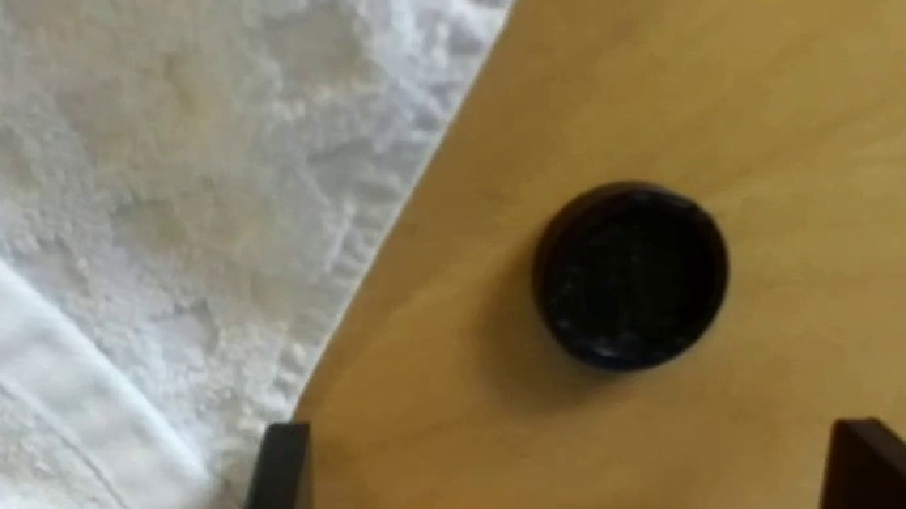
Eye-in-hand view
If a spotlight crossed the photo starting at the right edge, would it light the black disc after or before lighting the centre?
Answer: before
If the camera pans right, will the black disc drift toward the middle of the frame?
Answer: yes
